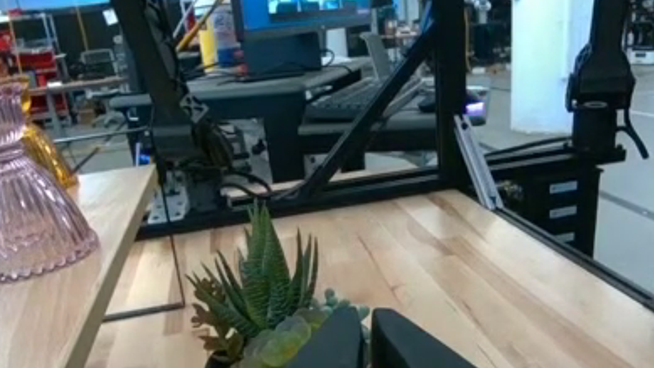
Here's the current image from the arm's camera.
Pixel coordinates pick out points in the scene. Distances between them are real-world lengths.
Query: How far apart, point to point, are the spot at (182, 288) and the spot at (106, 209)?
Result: 0.229 meters
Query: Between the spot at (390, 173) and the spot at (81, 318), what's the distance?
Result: 0.656 meters
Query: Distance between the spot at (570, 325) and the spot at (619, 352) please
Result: 0.047 meters
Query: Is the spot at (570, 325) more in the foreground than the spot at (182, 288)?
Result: yes
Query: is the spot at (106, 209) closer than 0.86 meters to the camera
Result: yes
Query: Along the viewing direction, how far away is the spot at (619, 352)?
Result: 0.403 meters
